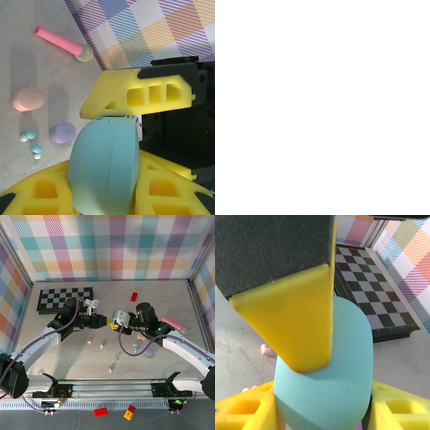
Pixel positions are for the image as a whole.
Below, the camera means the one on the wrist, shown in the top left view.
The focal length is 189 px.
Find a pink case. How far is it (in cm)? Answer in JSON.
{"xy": [28, 100], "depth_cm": 34.0}
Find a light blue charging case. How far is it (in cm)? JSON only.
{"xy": [102, 167], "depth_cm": 6.4}
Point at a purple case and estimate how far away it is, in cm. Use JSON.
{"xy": [63, 132], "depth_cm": 38.5}
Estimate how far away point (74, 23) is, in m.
0.621
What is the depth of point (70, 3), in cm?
69.5
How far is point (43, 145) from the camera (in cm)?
36.5
